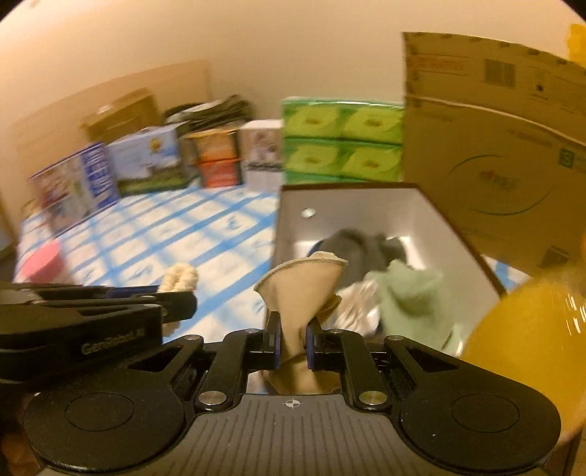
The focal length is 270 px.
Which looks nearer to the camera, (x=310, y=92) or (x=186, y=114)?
(x=310, y=92)

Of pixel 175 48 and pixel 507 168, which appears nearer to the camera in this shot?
pixel 507 168

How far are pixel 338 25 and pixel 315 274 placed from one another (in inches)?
47.80

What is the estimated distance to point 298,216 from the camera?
488 millimetres

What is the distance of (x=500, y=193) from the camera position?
0.370m

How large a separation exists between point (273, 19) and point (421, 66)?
113.0cm

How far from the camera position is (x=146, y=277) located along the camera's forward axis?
0.461 metres

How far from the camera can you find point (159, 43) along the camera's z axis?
1.228 metres

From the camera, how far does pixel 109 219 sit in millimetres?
690

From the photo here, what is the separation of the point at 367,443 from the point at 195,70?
6.677 ft

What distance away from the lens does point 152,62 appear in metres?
1.263

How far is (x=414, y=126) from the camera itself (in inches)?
17.17

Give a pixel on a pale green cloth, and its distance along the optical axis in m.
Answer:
[414, 297], 0.278 m

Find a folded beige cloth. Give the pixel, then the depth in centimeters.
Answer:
[300, 286], 14.0 centimeters

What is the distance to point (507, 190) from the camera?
35.5cm

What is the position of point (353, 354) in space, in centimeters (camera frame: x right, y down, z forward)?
(1.9, 3.2, 8.0)

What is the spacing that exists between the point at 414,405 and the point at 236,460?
1.59 inches

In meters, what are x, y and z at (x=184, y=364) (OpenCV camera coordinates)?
(-0.032, 0.033, 0.073)

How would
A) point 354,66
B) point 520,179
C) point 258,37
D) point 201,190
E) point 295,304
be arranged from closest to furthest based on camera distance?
point 295,304 → point 520,179 → point 201,190 → point 354,66 → point 258,37
